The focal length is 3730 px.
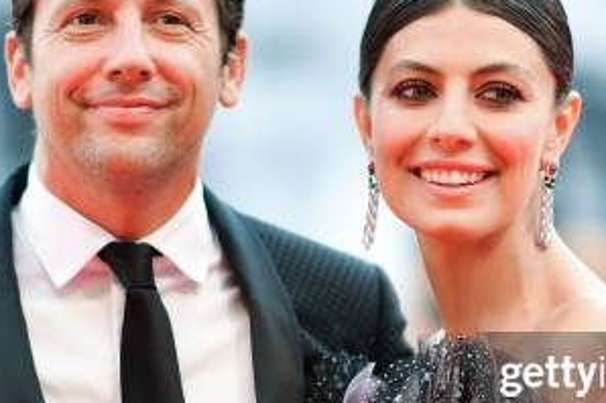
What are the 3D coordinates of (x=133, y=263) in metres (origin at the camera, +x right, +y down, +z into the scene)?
(-0.22, 0.08, 4.77)

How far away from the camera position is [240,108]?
12034 mm

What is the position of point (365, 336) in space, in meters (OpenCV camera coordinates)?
(0.09, 0.19, 5.18)

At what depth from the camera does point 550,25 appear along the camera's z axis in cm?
446

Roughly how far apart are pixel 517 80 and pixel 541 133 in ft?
0.31

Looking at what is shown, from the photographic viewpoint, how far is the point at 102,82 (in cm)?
470

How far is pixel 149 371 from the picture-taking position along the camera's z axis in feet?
15.2

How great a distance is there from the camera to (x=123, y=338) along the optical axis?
466 centimetres

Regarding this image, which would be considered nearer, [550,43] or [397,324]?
[550,43]

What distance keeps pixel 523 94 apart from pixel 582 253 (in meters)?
5.13

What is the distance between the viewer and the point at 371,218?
184 inches

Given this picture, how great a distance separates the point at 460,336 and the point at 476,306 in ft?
0.20

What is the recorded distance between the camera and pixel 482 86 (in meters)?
4.41

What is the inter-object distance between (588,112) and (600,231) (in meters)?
0.96

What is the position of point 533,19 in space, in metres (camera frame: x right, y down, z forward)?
(0.27, -0.22, 4.43)

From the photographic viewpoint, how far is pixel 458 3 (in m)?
4.43

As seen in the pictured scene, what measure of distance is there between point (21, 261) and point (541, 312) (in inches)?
28.5

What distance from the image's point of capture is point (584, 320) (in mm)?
4412

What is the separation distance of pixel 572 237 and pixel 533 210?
18.6 feet
